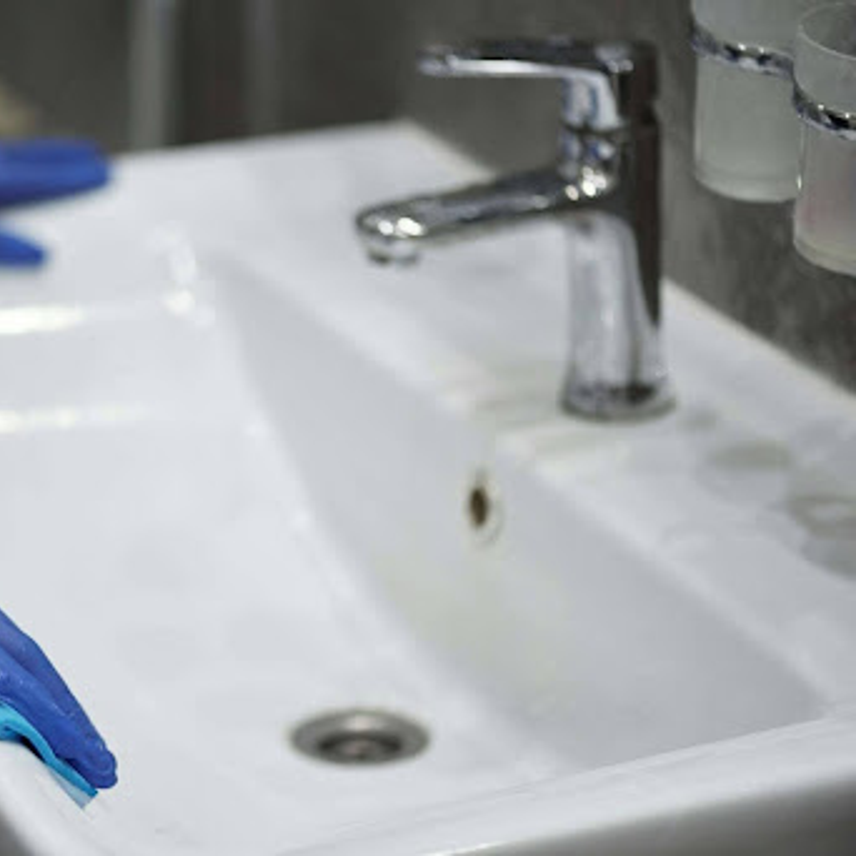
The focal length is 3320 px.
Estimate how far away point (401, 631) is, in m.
1.498
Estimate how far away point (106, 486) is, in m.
1.565
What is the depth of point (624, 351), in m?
1.473
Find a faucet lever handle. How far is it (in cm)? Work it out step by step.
Position in the image: (566, 61)
Endpoints: (421, 51), (654, 91)
Apparent span = √((654 − 421)² + (91 − 51)²) = 236 px
Actual span ≈ 10.1 cm
Depth = focal length × actual span / apparent span = 3320 × 10.1 / 236 = 142.1 cm
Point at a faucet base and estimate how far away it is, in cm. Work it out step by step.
Position in the image: (616, 401)
Endpoints: (561, 401), (672, 401)
Apparent span = 672 − 561 = 111 px
Actual span ≈ 4.9 cm
Depth = focal length × actual span / apparent span = 3320 × 4.9 / 111 = 146.6 cm
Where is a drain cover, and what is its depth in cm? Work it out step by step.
Position in the image: (359, 737)
Endpoints: (291, 737), (426, 739)
Apparent span = √((426 − 291)² + (739 − 737)²) = 135 px
Actual span ≈ 5.9 cm
Depth = focal length × actual span / apparent span = 3320 × 5.9 / 135 = 145.1 cm
